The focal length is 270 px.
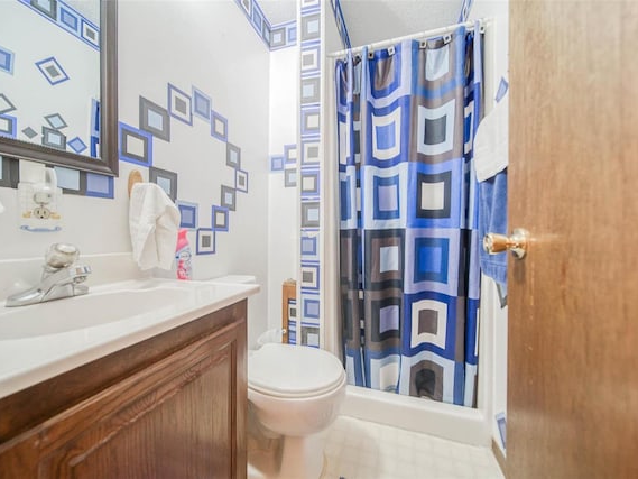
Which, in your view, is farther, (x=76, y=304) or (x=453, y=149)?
(x=453, y=149)

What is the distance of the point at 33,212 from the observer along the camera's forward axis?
2.09 ft

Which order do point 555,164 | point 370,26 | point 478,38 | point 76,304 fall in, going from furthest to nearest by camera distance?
1. point 370,26
2. point 478,38
3. point 76,304
4. point 555,164

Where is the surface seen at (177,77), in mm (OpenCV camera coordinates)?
(-569, -650, 1067)

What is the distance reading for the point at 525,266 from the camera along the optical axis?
19.5 inches

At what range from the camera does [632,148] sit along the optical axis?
276 millimetres

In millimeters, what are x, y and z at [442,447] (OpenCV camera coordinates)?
(560, 942, 1211)

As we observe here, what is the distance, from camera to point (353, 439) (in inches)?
49.1

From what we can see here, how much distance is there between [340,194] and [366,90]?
559 millimetres

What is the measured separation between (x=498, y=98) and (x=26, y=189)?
1615 mm

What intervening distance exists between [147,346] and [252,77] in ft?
5.14

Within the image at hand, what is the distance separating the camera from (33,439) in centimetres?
32

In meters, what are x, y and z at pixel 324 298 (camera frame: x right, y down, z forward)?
(0.03, 0.31, 1.39)

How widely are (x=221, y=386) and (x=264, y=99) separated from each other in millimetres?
1609

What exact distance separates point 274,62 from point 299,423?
1.97 m

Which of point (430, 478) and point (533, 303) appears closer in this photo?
point (533, 303)

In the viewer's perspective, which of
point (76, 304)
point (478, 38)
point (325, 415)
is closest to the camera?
point (76, 304)

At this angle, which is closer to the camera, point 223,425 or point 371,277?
point 223,425

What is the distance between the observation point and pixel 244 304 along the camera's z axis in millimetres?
741

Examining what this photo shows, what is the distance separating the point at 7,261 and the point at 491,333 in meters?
1.64

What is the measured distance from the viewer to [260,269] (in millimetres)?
1648

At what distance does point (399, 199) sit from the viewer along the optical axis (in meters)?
1.40

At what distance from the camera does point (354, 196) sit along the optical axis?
4.71 feet
